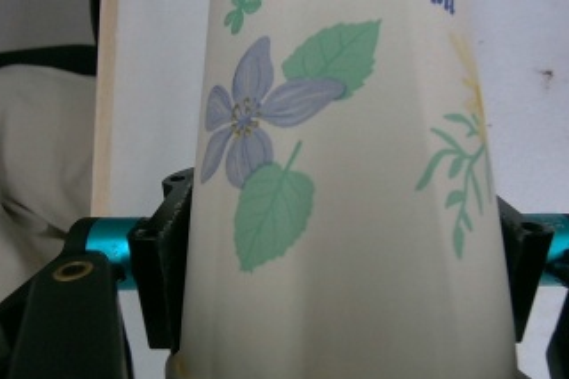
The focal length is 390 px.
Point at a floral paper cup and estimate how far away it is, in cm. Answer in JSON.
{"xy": [342, 221], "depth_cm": 6.6}
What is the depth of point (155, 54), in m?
0.23
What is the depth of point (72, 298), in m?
0.07
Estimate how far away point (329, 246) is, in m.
0.07
